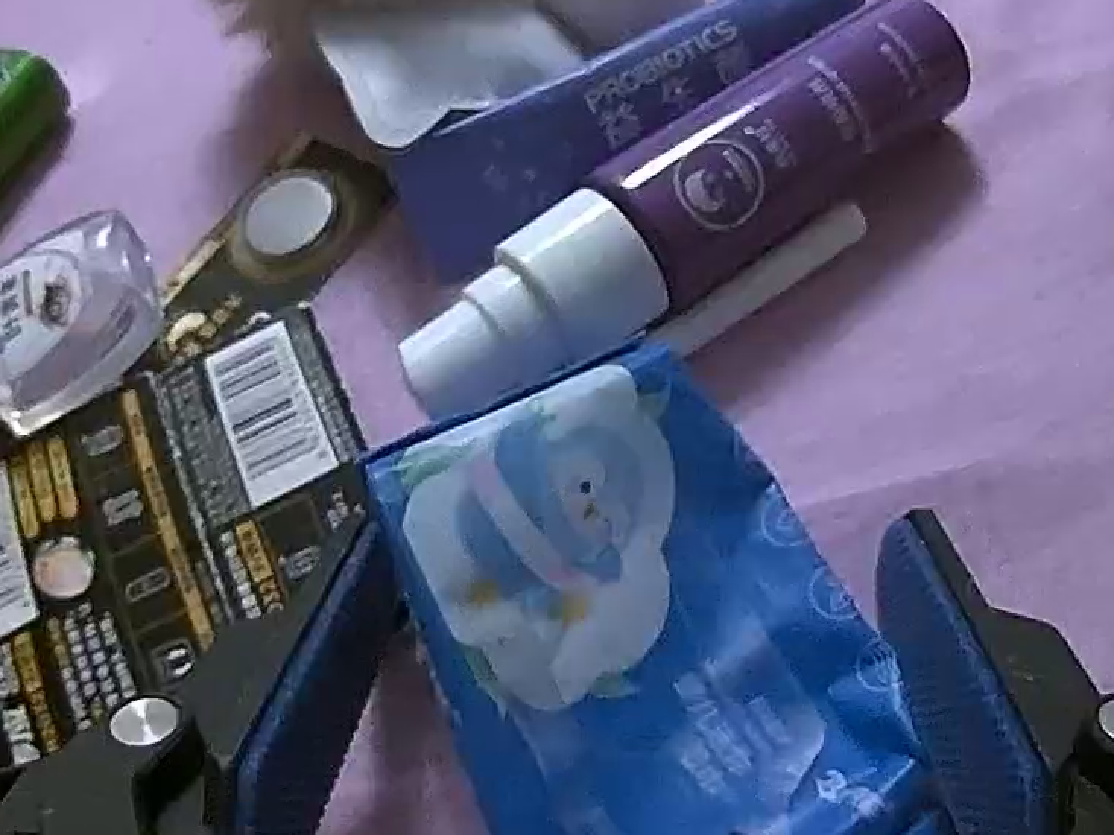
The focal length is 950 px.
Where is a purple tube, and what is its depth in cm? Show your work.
Location: (716, 189)
Opposite edges: (751, 73), (833, 201)
Apparent size = √((833 − 751)² + (201 − 73)²) = 152 px
Physical size ≈ 2.3 cm
Distance from the camera = focal length × physical size / apparent size = 950 × 2.3 / 152 = 14.4 cm
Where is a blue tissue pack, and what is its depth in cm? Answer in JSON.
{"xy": [683, 738], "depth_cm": 9.4}
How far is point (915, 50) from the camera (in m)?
0.145
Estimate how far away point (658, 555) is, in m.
0.101
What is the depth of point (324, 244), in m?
0.154
